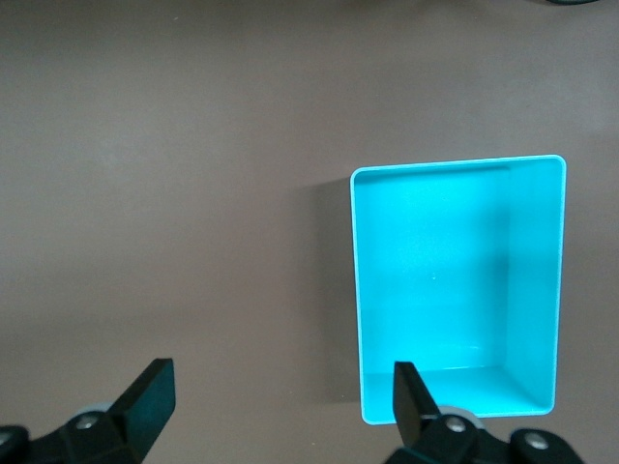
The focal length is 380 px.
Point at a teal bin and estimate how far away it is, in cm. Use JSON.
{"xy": [458, 239], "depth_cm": 52.6}
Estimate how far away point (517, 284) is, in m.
0.512
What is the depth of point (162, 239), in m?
0.534
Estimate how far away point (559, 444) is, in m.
0.094
